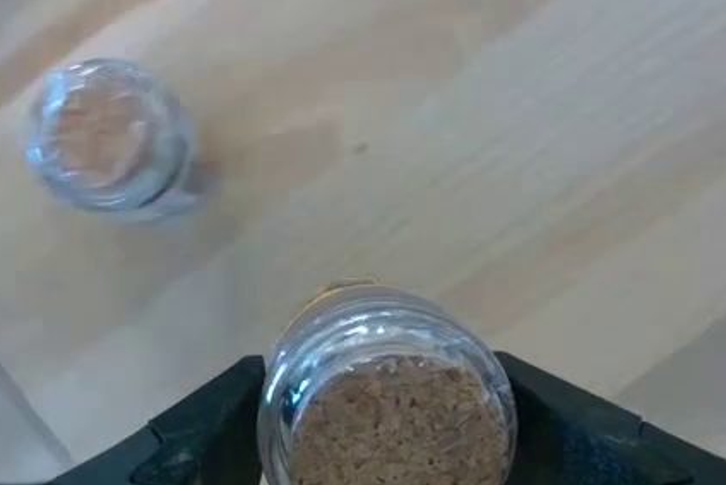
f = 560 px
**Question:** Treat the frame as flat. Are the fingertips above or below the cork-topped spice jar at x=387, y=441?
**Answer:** Above.

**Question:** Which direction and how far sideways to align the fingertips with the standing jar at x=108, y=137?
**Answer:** 64 mm left.

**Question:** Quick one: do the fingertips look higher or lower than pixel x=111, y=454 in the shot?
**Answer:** Higher.

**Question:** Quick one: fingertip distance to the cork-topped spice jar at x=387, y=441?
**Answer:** 32 mm.

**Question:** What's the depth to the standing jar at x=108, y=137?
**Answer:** 140 mm.

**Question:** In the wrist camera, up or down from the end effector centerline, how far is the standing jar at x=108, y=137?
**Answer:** 42 mm up.

